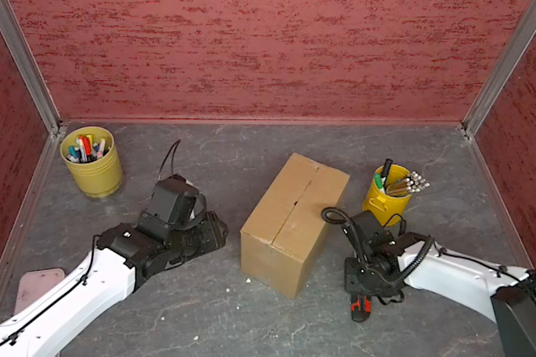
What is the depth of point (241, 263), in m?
0.922
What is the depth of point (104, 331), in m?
0.870
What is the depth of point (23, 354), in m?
0.433
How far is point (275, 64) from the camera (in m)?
1.107
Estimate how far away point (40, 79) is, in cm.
115.0
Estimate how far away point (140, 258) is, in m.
0.565
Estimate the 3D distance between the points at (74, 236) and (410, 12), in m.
0.924
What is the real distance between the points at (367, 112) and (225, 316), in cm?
69.8
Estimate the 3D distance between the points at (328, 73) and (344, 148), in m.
0.205
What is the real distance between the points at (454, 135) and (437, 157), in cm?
10.0
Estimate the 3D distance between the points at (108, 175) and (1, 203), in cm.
27.5
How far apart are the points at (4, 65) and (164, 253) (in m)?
0.714
